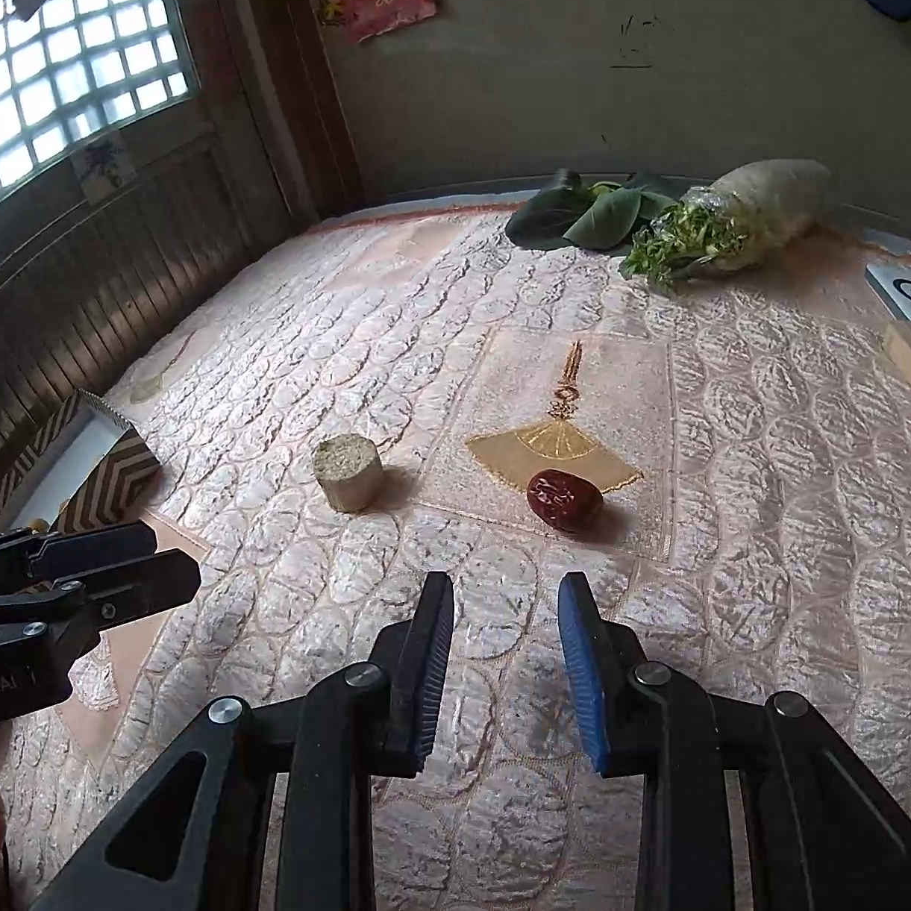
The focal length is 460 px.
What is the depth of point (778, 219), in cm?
24.1
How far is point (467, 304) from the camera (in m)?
0.296
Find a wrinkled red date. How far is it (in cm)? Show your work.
Pixel: (563, 501)
Edges: (528, 483), (597, 518)
Size in pixels = sqrt((597 - 528)^2 + (518 - 483)^2) = 77 px
True size ≈ 2.8 cm
Depth = focal length * true size / size in pixels = 460 * 2.8 / 77 = 16.7 cm
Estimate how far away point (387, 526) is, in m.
0.181
